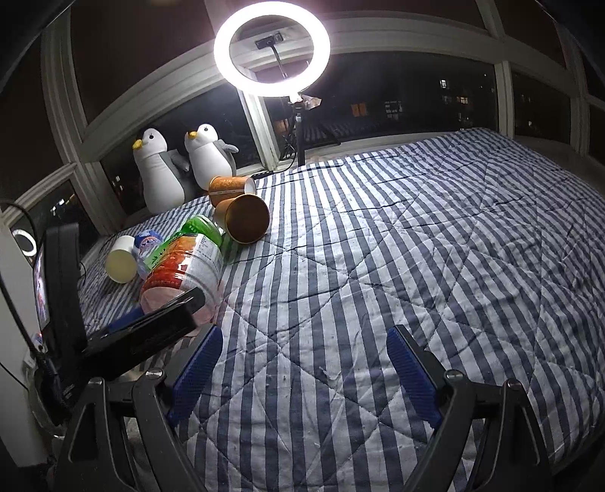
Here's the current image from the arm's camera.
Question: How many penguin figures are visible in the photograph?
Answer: There are two penguin figures.

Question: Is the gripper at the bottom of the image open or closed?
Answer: It is open.

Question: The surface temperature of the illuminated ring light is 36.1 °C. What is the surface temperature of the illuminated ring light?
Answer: 36.1 °C

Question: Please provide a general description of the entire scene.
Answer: A gripper with blue pads is positioned above a surface covered by a quilted, striped cloth. Several cups and a transparent container with a red and orange label lie on the left side, near plush-like penguins. A lit ring light stands at the back before windows that look out onto a dark night.

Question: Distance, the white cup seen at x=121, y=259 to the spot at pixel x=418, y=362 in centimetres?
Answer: 48.9 cm

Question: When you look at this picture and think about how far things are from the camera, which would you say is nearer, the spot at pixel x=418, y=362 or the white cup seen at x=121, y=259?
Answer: the spot at pixel x=418, y=362

